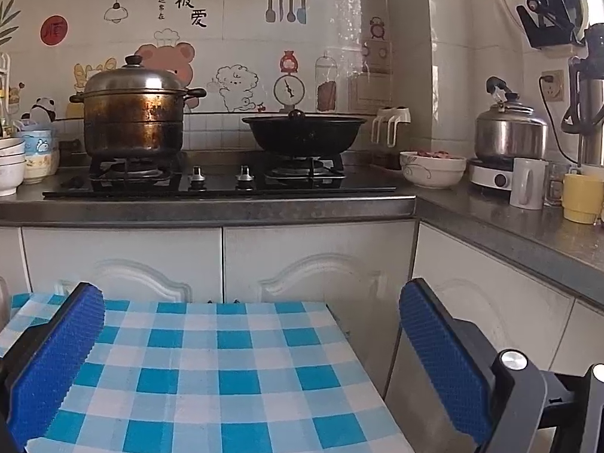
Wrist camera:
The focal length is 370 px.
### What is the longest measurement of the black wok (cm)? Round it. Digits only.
25

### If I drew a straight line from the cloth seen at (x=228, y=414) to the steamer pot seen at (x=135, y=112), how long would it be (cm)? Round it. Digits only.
63

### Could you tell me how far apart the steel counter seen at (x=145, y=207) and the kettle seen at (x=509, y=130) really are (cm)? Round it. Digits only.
79

